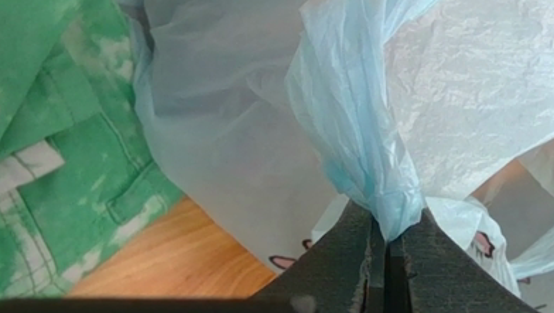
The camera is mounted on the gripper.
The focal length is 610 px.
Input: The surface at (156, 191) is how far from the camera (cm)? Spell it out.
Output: Thirty-two centimetres.
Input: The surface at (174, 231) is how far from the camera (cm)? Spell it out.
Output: Thirty-five centimetres.
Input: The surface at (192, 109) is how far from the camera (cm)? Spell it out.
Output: Thirty centimetres.
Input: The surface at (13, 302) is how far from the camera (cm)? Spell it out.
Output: Four centimetres.
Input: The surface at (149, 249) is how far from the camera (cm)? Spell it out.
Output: Thirty-five centimetres.
